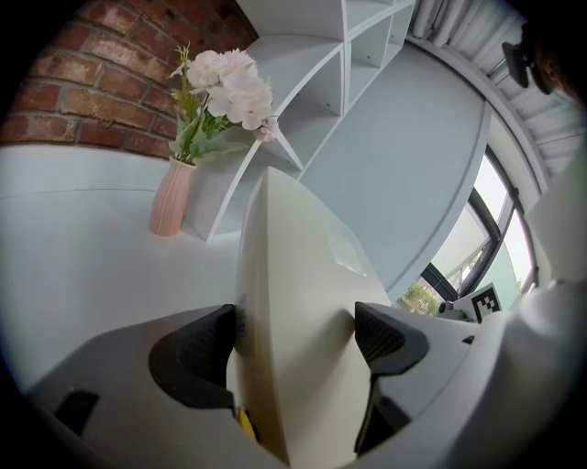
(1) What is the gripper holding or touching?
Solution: It appears to be holding a smooth, off-white object with rounded edges between its two black fingers.
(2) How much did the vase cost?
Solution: The photo doesn't show what the vase cost, so I can't tell.
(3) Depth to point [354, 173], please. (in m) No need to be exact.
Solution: 0.69 metres
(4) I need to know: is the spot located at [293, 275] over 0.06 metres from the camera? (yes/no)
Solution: Yes
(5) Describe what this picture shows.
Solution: A wide-angle view from a gripper shows its black fingers around an off-white object, with a pink vase of pale flowers, white shelving, a brick wall and a window beyond.
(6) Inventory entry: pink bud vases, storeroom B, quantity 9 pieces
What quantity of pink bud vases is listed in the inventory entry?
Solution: 9 pieces
